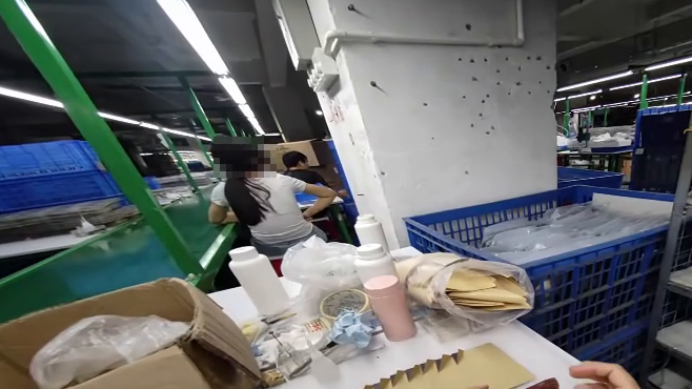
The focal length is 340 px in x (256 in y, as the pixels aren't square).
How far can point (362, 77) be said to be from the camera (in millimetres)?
1076

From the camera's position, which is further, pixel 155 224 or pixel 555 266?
pixel 155 224

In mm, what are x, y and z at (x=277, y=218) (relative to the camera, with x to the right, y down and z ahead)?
(-312, 170, 1873)

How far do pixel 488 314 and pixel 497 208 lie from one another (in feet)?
2.895

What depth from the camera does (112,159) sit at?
1.188 m

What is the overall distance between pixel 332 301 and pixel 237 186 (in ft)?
4.621

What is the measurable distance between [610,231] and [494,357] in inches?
27.87

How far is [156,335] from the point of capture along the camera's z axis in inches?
21.70

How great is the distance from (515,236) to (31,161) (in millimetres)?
3194

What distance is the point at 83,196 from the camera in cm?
300.4

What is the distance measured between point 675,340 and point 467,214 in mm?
847

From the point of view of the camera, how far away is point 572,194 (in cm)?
127.9

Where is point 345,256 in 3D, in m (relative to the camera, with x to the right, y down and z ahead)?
(-0.003, 0.163, 0.702)

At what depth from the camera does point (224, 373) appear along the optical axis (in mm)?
413

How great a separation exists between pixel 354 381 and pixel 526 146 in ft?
3.805

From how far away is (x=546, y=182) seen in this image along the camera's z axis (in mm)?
1188

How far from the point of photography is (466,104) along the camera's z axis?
1.145 metres

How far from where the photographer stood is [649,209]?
2.855 ft

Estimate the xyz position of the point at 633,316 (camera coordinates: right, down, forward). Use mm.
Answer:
(788, 440, 697)
